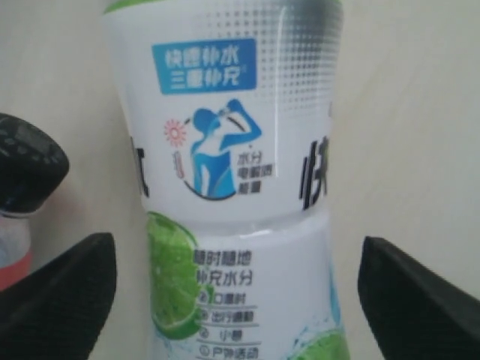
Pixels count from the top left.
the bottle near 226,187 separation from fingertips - 4.0 centimetres
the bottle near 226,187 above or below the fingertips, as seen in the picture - above
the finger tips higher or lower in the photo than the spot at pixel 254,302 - higher
